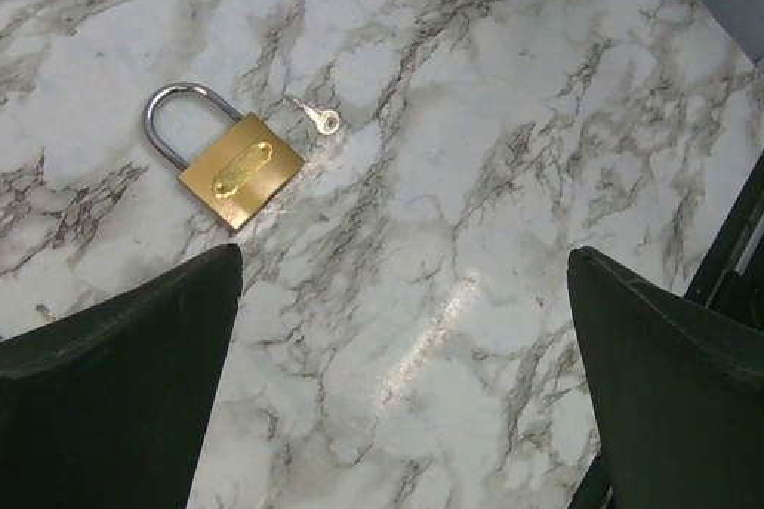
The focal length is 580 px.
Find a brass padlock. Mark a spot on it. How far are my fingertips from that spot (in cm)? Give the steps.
Where the fingertips would meet: at (402, 262), depth: about 14.9 cm
Brass padlock: at (250, 163), depth: about 37.8 cm
Forward = object depth - fingertip depth = 37.8 - 14.9 = 22.9 cm
Right of the fingertips: about -10.9 cm
Down from the fingertips: about -3.5 cm
Distance = sqrt(forward^2 + right^2 + down^2) = sqrt(22.9^2 + (-10.9)^2 + (-3.5)^2) = 25.6 cm
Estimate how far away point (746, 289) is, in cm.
54.5
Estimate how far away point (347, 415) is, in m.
0.376
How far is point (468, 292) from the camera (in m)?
0.435
